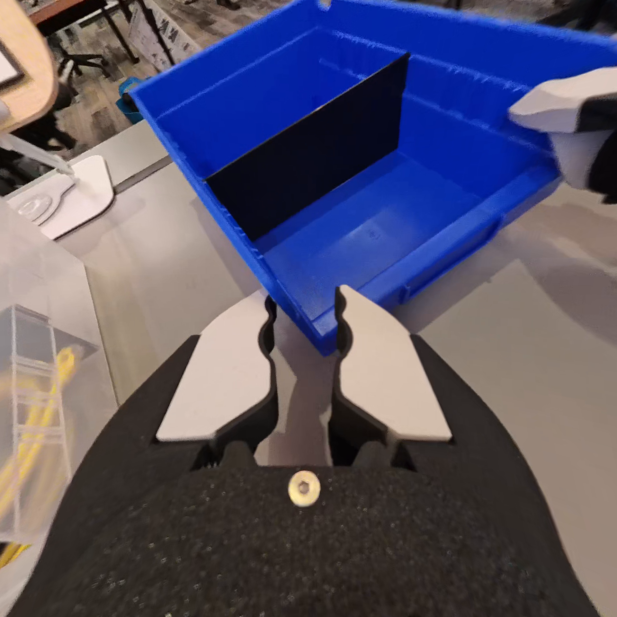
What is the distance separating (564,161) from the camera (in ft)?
0.503

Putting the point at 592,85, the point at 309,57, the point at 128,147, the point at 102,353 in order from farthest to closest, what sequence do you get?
the point at 128,147
the point at 309,57
the point at 102,353
the point at 592,85

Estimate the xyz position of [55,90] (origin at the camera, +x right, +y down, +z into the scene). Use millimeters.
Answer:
(-238, -205, 243)

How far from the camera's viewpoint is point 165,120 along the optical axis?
258mm

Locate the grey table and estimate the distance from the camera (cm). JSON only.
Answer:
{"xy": [500, 367], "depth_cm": 16.6}

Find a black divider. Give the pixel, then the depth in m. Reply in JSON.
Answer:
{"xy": [317, 150], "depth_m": 0.224}

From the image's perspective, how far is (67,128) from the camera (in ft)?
7.735

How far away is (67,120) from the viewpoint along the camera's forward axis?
244.6 cm

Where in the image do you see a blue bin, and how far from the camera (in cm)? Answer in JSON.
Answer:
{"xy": [267, 83], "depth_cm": 28.4}

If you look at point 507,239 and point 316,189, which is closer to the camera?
point 507,239

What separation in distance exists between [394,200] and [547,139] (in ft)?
0.349

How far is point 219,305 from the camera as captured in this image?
23.5 cm

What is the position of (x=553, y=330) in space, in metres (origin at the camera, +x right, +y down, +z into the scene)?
(0.160, 0.015, 0.169)

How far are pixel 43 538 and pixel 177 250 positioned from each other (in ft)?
0.770

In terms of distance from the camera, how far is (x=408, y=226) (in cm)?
22.8

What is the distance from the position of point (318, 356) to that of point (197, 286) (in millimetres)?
140

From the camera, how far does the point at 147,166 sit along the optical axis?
1.231 ft

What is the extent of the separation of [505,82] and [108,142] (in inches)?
21.90

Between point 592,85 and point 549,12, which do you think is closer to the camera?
point 592,85

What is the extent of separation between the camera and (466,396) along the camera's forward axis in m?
0.071
